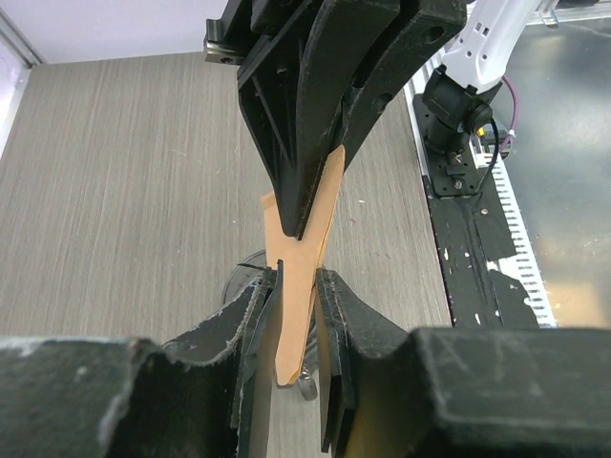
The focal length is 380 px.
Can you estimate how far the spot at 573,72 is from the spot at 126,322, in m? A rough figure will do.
0.83 meters

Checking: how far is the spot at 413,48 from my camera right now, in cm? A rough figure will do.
13 centimeters

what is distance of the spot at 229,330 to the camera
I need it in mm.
83 millimeters

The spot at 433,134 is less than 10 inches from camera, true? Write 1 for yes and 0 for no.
0

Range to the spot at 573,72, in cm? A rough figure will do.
65 centimeters

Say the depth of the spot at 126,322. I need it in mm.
509 millimeters

